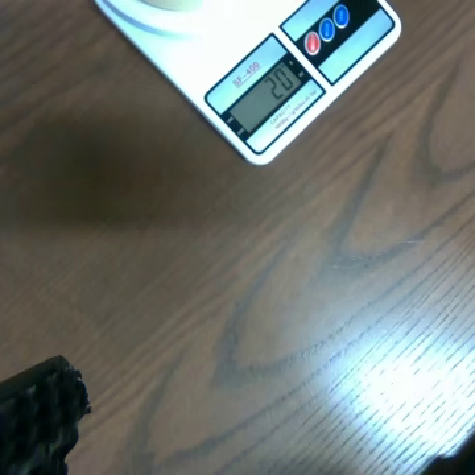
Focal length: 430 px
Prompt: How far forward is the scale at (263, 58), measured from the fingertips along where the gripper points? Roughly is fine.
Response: 25 cm

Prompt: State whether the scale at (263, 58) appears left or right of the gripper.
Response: left

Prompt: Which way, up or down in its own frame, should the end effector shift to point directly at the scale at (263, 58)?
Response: up

